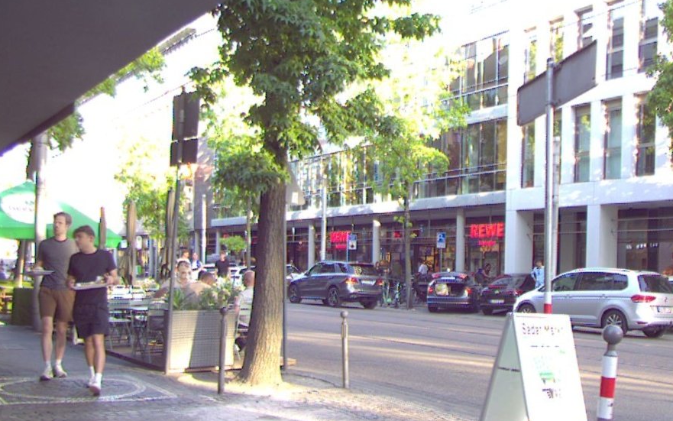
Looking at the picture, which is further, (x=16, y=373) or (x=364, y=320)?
(x=364, y=320)

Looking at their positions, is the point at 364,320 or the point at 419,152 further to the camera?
the point at 419,152

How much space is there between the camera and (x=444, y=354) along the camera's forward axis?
40.1 feet

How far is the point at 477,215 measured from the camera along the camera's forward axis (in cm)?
3754

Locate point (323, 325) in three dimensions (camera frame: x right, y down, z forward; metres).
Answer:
(-0.30, 2.55, 17.13)

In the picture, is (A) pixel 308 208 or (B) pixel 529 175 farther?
(A) pixel 308 208

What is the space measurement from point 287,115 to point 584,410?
465 cm

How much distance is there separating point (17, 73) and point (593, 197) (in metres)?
22.5

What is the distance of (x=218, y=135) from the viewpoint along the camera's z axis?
42476mm

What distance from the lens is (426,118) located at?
29.2 meters

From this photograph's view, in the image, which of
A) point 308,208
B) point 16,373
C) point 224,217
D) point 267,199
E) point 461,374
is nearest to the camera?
point 16,373

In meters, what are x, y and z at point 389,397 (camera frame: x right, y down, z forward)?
(0.57, 1.94, 7.98)

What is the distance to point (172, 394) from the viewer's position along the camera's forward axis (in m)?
7.73

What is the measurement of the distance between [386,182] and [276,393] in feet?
76.5

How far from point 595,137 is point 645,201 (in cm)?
417

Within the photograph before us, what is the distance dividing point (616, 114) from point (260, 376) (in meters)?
21.8

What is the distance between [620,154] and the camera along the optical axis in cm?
2657

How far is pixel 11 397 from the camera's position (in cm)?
702

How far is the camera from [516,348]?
196 inches

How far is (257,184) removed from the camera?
8760mm

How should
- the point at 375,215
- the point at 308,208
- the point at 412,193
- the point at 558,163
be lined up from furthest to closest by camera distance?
the point at 308,208 → the point at 375,215 → the point at 412,193 → the point at 558,163

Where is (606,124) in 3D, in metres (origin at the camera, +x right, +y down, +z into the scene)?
(9.94, -3.00, 27.94)

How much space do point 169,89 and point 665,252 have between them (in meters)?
24.2
